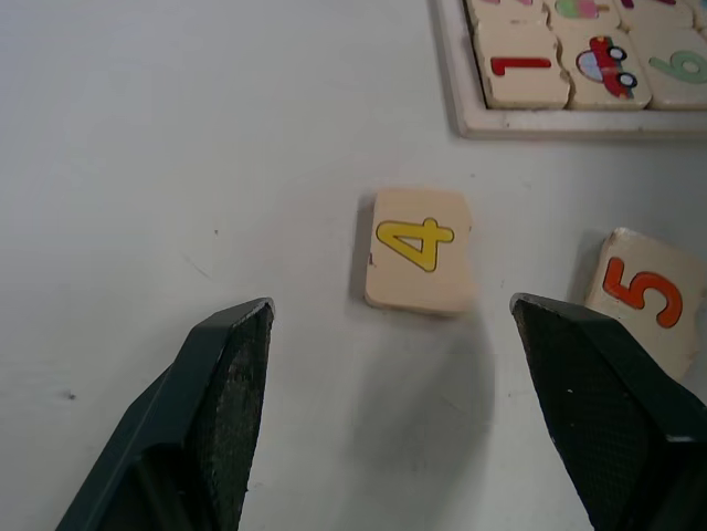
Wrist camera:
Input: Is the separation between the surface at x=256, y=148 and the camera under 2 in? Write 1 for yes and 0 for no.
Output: 0
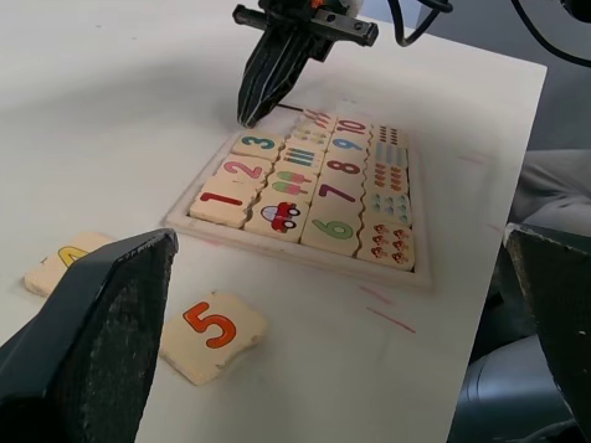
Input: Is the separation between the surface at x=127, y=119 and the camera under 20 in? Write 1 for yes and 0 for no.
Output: 1
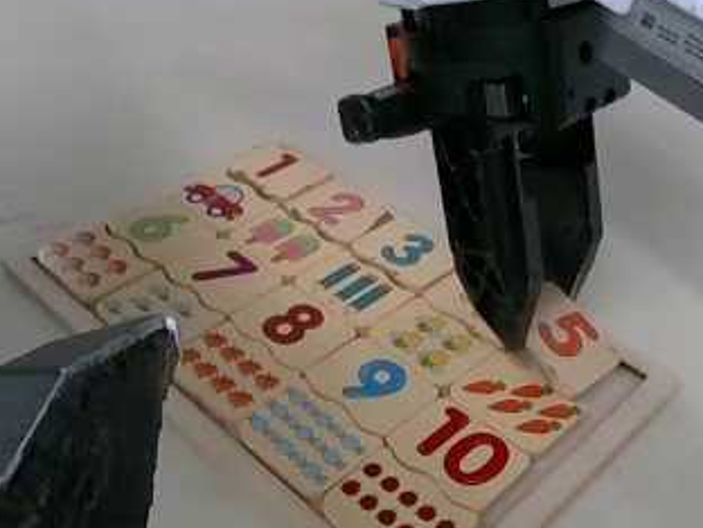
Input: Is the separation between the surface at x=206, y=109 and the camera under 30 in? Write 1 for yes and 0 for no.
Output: 1
